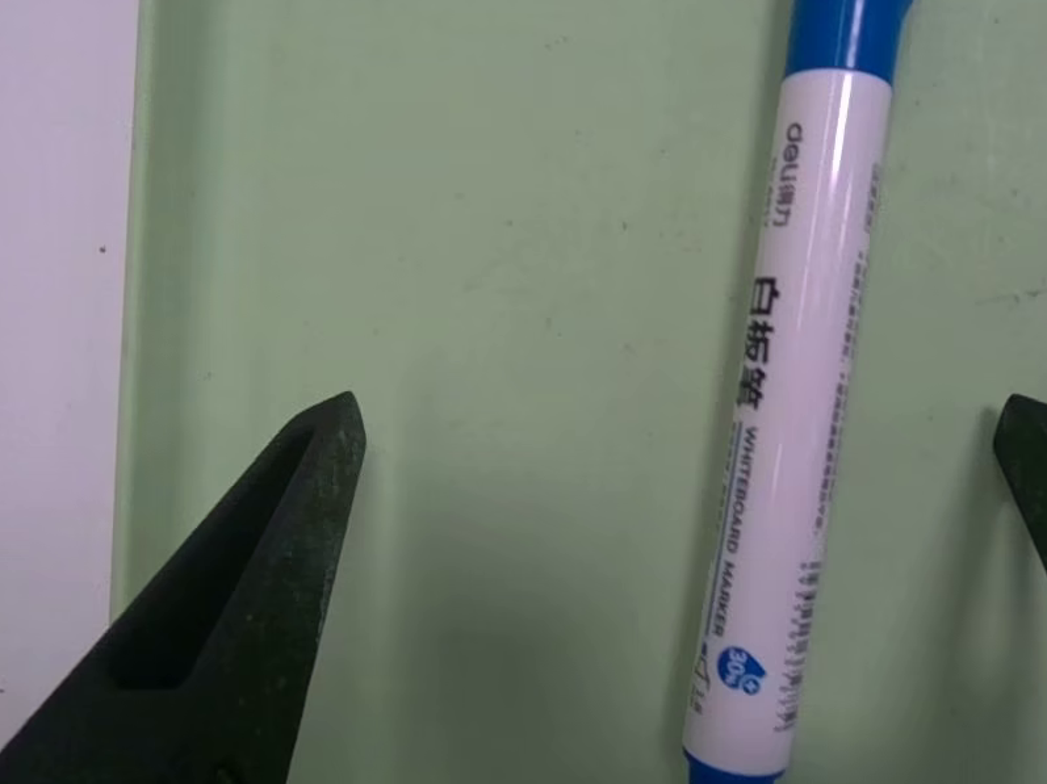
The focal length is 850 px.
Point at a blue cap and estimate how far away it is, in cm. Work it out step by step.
Pixel: (847, 28)
Endpoints: (792, 24), (899, 32)
Size in pixels = sqrt((899 - 792)^2 + (32 - 24)^2) = 107 px
True size: about 1.4 cm
Distance from the camera = focal length * true size / size in pixels = 850 * 1.4 / 107 = 11.1 cm
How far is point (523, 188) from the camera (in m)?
0.13
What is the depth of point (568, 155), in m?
0.13
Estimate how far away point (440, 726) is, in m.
0.14
